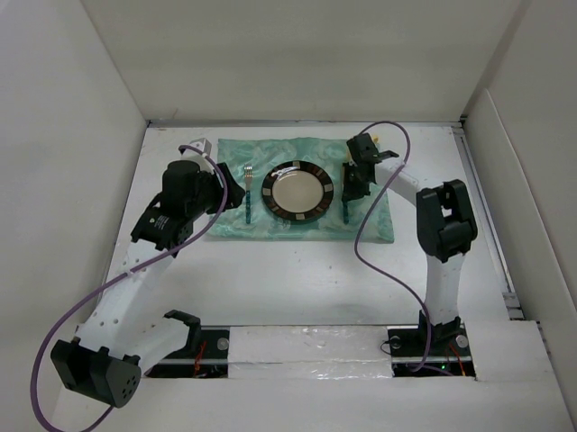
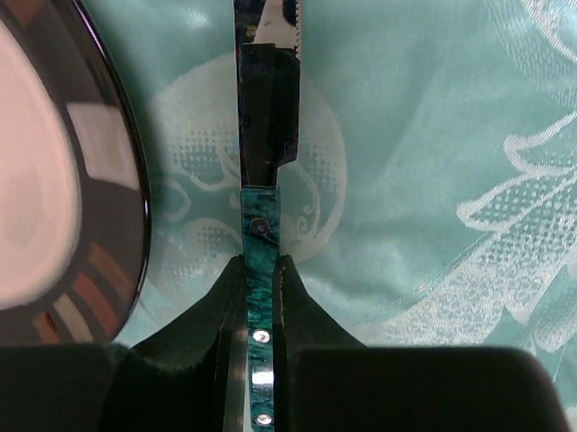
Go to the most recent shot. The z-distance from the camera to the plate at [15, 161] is 15.7 cm.
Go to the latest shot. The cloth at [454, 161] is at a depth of 13.2 cm.
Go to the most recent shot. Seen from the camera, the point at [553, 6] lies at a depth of 11.0 cm.
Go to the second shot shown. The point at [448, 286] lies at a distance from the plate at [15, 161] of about 16.3 cm.
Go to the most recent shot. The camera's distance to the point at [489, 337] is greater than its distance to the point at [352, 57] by 3.3 cm.
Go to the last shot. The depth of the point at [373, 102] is 12.8 cm.
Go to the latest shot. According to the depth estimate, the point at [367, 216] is 14.4 cm from the camera.
